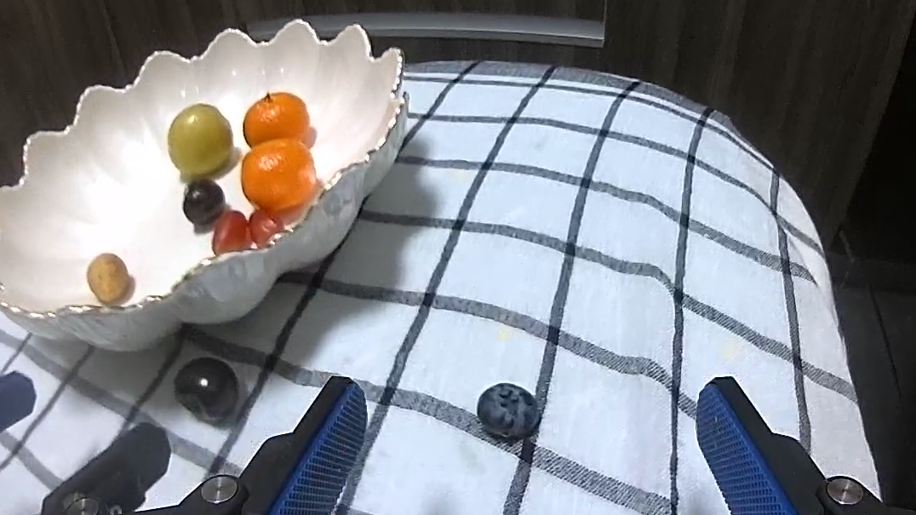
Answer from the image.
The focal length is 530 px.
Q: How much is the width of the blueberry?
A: 0.023 metres
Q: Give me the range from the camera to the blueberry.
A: 0.180 metres
